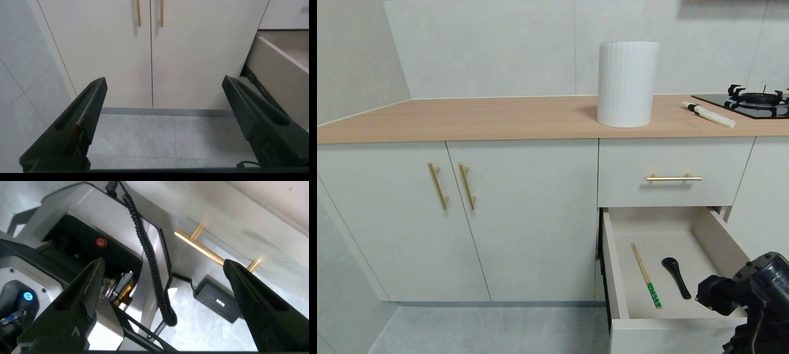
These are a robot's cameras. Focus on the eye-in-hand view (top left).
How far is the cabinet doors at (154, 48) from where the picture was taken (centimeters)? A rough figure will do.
64 centimeters
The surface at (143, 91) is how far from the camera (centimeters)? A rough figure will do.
81 centimeters
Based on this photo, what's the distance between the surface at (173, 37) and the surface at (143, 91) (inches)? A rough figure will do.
13 inches
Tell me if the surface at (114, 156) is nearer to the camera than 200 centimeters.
yes
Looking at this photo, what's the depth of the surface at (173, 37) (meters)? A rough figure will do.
0.61 meters
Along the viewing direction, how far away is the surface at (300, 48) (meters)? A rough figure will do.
0.62 meters
